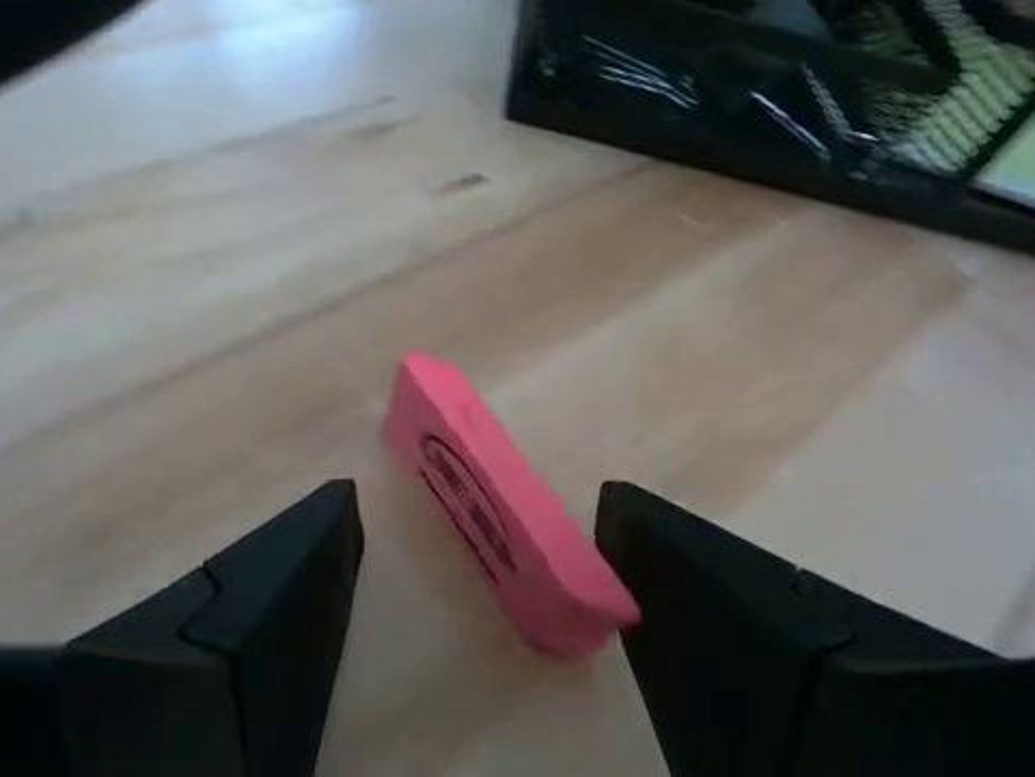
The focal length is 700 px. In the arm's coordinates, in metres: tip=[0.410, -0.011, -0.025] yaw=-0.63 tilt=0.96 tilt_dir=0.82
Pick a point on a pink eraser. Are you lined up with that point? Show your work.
Pink eraser: at (501, 508)
Where the gripper would land, going straight down: (479, 517)
Gap right in the image ~ 0.000 m
Gap up in the image ~ -0.006 m
Image right, in the arm's axes = (cos(yaw), sin(yaw)) = (cos(-0.63), sin(-0.63)) = (0.808, -0.589)
Image up, in the arm's axes = (-sin(yaw), cos(yaw)) = (0.589, 0.808)
Move = gap right * image right + gap up * image up = 0.000 * (0.808, -0.589) + (-0.006) * (0.589, 0.808) = (-0.004, -0.005) m
Goal = tip + move = (0.410, -0.011) + (-0.004, -0.005) = (0.406, -0.016) m
Length of the move = sqrt((-0.004)**2 + (-0.005)**2) = 0.006 m
Lined up (within 0.02 m)? 0.006 < 0.02, so yes
